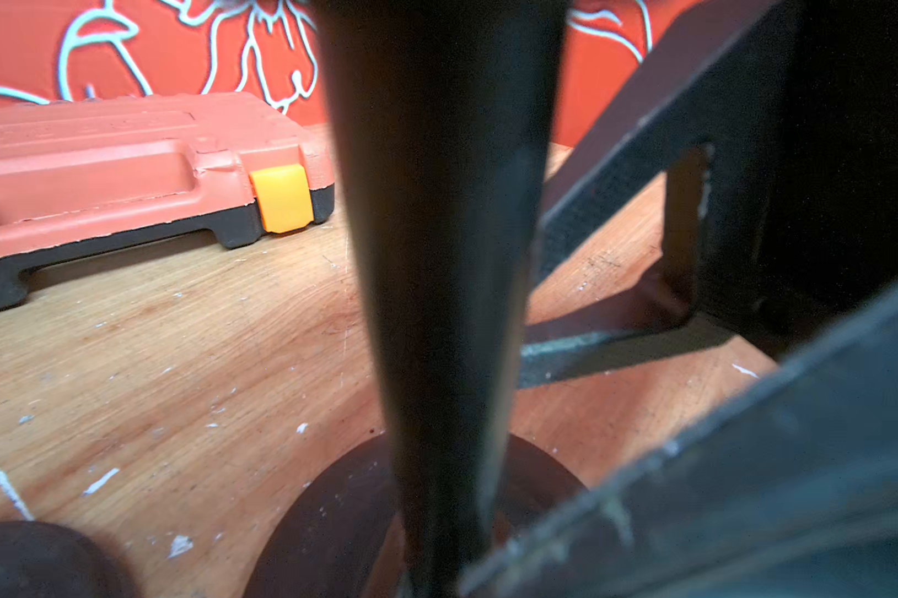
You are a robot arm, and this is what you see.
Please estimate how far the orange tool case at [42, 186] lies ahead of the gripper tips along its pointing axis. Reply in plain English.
In the pointing direction, the distance still to close between the jaws and the orange tool case at [42, 186] is 15.3 centimetres.
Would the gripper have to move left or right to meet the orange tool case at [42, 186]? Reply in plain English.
To center on the orange tool case at [42, 186], the arm must translate left.
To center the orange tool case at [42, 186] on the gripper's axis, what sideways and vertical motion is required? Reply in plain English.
To center the orange tool case at [42, 186] on the tool axis, the gripper moves 22.6 centimetres to the left and 5.7 centimetres up.
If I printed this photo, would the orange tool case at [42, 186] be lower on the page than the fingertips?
No.
